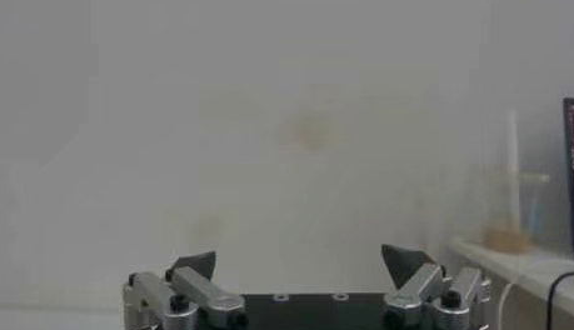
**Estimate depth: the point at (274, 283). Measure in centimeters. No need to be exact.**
70 cm

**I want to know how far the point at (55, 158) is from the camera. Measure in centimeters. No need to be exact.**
64 cm

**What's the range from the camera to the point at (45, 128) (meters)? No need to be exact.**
0.64 m

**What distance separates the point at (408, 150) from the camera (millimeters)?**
711 mm

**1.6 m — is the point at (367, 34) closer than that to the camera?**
yes

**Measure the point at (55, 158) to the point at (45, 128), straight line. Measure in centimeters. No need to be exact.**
5 cm

